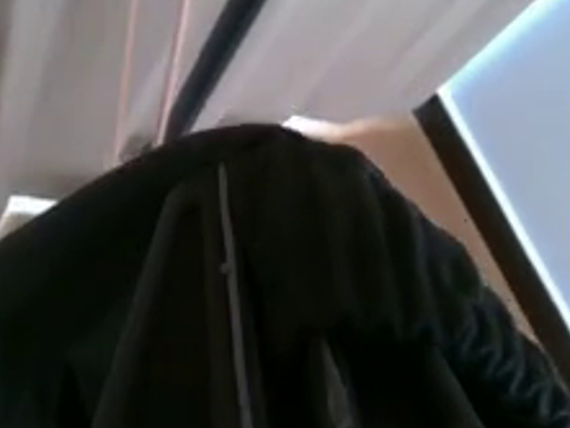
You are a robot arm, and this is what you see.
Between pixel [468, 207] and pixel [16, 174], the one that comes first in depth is pixel [16, 174].
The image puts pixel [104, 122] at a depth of 1.20 m.
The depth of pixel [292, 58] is 1.33 m.
